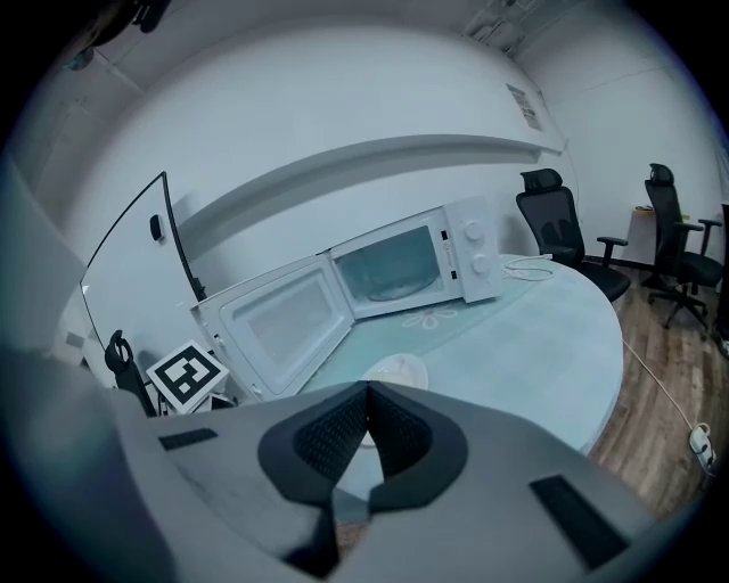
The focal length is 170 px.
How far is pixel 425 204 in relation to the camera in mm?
976

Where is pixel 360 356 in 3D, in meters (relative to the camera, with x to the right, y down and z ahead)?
(-0.013, 0.154, 0.392)

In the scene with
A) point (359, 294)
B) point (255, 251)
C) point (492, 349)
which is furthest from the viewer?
point (255, 251)

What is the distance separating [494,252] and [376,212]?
747mm

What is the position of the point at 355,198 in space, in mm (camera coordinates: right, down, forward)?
(-58, -531, 905)

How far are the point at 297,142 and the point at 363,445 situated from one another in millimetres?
1101

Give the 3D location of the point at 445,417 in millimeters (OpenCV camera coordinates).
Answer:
(33, 53, 59)

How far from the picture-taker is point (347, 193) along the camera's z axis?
35.12 inches

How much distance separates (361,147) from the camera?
2.482 ft

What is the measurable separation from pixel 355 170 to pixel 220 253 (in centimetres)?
92.1

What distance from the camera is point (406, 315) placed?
0.494m

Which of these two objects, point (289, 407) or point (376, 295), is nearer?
point (289, 407)

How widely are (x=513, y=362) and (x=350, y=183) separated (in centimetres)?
104.4

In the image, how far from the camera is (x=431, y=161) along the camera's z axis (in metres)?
0.938

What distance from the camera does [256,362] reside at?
0.881ft

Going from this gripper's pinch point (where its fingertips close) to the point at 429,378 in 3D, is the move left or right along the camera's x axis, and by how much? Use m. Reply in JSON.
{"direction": "right", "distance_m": 0.114}

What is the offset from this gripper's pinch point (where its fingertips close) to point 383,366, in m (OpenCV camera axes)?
(0.041, 0.094, 0.218)

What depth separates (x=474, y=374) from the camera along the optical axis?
0.230 metres

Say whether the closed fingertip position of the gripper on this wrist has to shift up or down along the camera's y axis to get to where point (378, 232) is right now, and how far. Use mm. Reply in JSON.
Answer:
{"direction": "up", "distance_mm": 207}

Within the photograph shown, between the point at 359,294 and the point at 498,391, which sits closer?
the point at 498,391

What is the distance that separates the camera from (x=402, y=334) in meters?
0.417

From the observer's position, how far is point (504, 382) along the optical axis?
0.192m

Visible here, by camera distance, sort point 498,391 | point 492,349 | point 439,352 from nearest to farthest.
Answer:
point 498,391
point 492,349
point 439,352

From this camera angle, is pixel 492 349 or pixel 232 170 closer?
pixel 492 349

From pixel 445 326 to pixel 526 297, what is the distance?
221mm

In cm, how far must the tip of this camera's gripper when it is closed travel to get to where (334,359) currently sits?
34.2

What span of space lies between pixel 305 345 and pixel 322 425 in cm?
35.2
